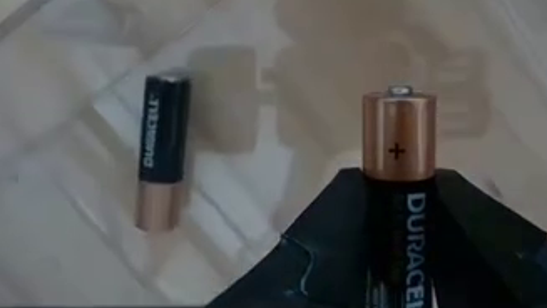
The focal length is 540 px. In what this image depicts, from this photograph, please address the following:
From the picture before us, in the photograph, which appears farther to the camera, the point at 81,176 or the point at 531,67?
the point at 81,176

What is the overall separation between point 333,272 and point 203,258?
134 millimetres

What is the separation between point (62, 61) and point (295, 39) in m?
0.076

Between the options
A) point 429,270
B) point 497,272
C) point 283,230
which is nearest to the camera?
point 497,272

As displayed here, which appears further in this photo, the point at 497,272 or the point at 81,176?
the point at 81,176

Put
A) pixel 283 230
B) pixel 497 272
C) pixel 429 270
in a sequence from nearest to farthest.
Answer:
pixel 497 272, pixel 429 270, pixel 283 230

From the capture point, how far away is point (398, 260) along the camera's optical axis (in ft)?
0.311

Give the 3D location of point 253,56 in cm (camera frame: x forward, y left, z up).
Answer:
(17.7, 0.6, 3.2)

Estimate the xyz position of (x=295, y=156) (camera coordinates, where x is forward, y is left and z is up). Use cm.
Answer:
(18.4, -0.8, -0.1)

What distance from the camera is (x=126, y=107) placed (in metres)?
0.186

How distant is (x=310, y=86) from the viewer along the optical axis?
0.583 feet

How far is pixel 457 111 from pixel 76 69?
12.6cm

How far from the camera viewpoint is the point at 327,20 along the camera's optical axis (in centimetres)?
17.2

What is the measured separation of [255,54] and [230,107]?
20 millimetres

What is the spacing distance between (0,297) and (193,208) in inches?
2.99

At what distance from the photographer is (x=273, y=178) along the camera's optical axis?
7.36 inches

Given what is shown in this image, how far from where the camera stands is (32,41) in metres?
0.184

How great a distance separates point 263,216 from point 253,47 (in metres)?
0.057

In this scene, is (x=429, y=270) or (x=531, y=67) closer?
(x=429, y=270)

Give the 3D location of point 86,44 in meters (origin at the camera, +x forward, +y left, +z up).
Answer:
(0.182, 0.060, 0.036)

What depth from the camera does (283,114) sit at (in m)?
0.181

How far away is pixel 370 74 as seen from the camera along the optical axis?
0.573ft

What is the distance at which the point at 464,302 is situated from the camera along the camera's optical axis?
7.8 centimetres
